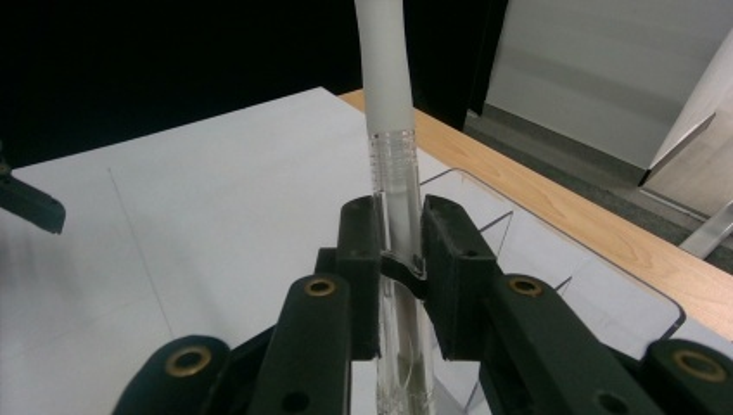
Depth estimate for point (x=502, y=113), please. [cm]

179.1 cm

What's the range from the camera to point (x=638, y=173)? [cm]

140.6 cm

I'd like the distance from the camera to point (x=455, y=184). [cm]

22.0 cm

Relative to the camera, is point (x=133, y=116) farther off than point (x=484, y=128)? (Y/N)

N

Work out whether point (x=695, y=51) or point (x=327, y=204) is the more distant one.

point (x=695, y=51)

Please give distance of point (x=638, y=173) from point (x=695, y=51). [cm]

43.7 cm

